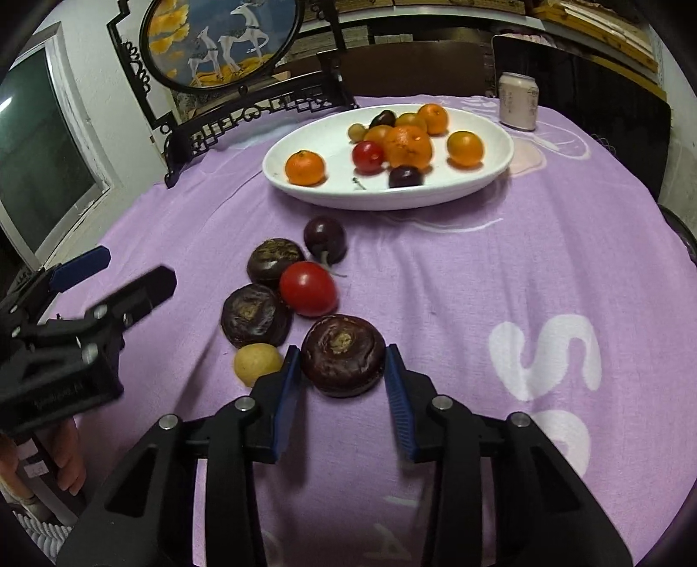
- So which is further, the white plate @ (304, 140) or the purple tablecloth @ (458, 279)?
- The white plate
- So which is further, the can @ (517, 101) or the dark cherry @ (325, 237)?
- The can
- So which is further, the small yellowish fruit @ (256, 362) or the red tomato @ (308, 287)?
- The red tomato
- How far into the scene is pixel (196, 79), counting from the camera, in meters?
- 0.326 m
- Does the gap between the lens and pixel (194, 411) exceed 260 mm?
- No
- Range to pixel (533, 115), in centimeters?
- 26.9 cm
